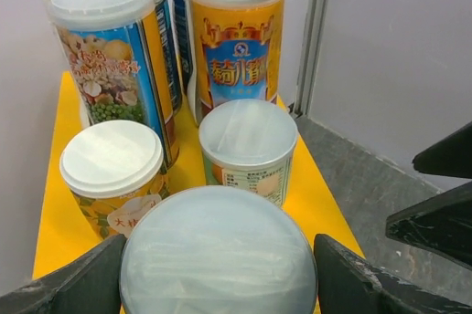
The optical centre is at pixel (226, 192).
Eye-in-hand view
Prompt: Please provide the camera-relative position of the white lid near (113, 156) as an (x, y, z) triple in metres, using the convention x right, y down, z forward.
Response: (-0.071, -0.023, 0.225)

